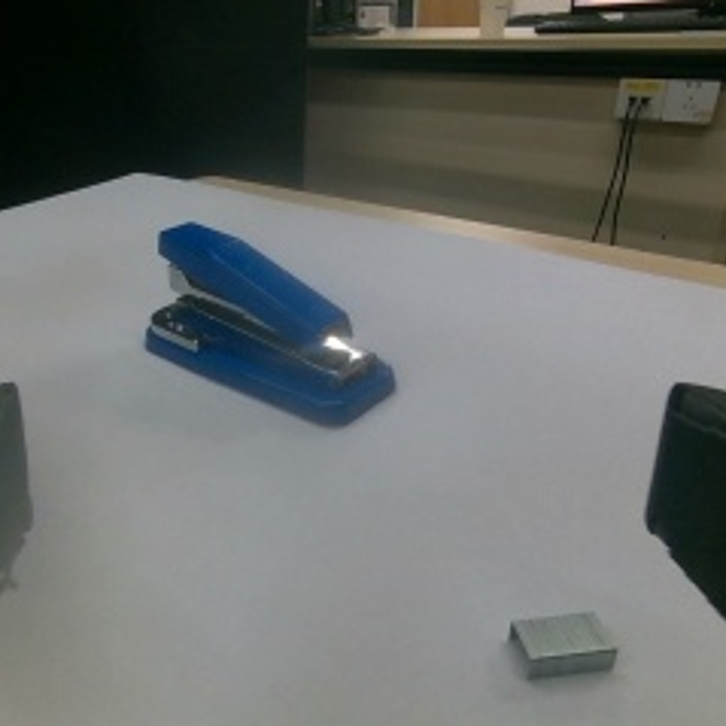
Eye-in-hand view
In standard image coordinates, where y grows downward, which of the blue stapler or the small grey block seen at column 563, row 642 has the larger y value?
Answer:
The small grey block.
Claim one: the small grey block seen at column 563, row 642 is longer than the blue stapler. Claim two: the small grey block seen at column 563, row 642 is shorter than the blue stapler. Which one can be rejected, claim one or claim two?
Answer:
Claim one.
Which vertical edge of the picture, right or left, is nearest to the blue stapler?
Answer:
Left.
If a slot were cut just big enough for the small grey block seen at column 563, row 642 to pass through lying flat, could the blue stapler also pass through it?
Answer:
No.
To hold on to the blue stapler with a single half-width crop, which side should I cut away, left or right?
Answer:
Right.
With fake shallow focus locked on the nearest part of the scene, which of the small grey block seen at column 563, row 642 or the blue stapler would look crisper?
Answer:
The small grey block.
